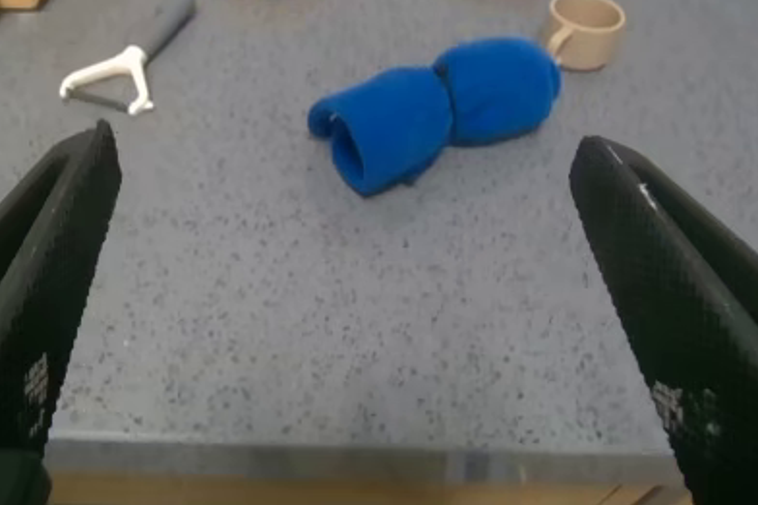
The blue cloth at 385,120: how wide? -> about 7.5 centimetres
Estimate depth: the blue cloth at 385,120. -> about 35.9 centimetres
